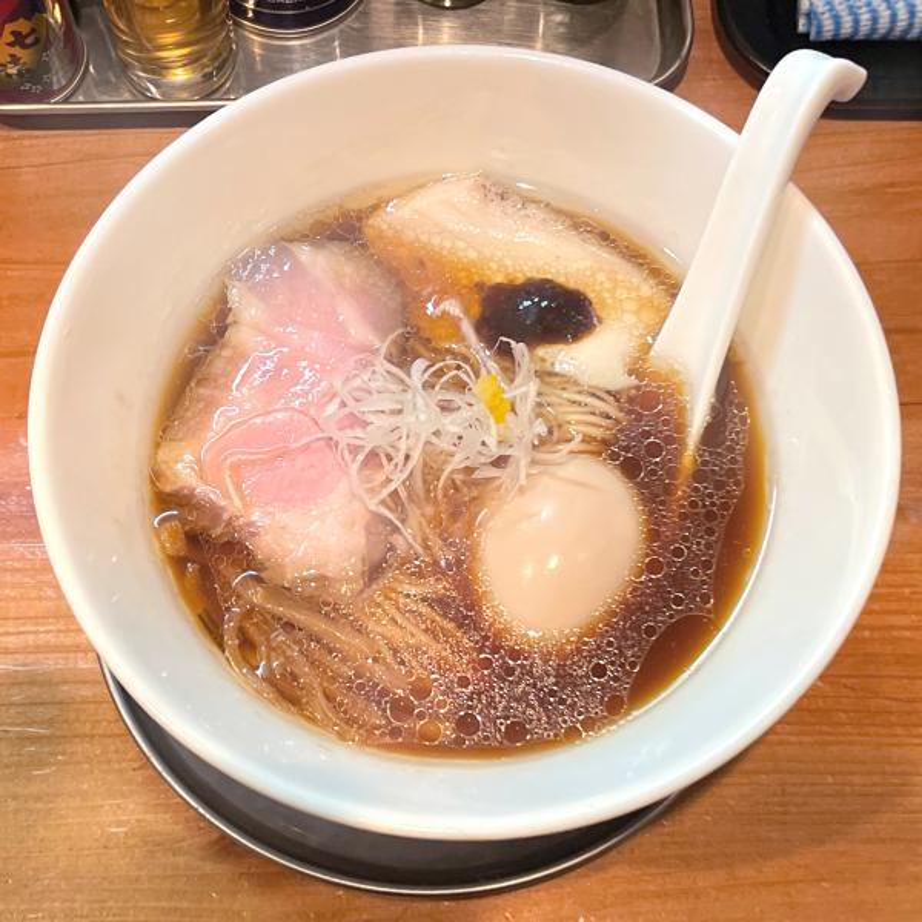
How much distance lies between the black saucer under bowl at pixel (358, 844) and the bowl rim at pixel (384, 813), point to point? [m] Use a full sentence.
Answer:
The black saucer under bowl at pixel (358, 844) and the bowl rim at pixel (384, 813) sit about 0.06 m from each other.
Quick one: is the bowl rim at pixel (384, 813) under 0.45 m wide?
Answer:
Yes.
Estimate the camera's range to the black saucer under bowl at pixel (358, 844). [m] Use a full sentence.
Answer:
In camera coordinates, the black saucer under bowl at pixel (358, 844) has a depth of 0.36 m.
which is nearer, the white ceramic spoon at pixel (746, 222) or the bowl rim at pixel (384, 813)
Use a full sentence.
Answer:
Checking the white ceramic spoon at pixel (746, 222) against the bowl rim at pixel (384, 813), the one with less depth is the bowl rim.
